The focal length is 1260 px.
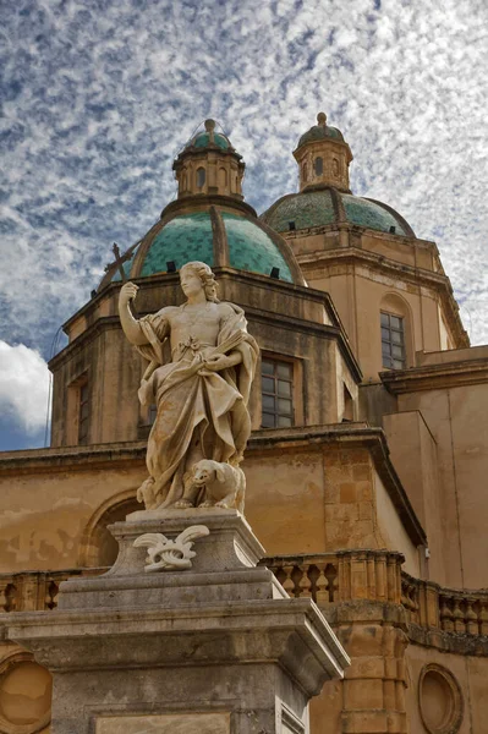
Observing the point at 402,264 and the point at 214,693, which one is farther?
the point at 402,264

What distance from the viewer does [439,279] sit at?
37.4 metres

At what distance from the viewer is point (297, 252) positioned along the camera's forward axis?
122ft

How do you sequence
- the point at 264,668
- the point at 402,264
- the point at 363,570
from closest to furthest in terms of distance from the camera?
the point at 264,668 < the point at 363,570 < the point at 402,264

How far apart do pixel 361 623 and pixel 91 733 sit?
406 inches

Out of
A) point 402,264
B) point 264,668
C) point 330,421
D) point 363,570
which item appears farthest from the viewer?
point 402,264

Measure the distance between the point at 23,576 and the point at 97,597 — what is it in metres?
10.9

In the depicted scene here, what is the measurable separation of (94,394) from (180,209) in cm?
619

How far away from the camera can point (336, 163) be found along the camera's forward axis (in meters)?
42.8

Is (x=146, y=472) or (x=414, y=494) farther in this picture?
(x=414, y=494)

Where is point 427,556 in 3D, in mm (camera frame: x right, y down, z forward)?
(3926, 4044, 26891)

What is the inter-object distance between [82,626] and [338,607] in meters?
10.2

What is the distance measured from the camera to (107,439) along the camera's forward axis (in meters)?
26.5

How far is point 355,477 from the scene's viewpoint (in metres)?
21.8

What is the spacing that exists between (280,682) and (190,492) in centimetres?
174

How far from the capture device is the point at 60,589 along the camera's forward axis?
944 centimetres

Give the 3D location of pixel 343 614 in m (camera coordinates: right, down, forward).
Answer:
(1.47, 3.69, 18.70)

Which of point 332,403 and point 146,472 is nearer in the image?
point 146,472

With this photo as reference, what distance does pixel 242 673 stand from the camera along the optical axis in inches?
348

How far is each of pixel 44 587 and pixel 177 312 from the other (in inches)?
384

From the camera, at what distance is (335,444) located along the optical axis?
2197cm

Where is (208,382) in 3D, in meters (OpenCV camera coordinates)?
(-0.29, 0.13, 10.38)

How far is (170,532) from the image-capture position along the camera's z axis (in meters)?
9.70
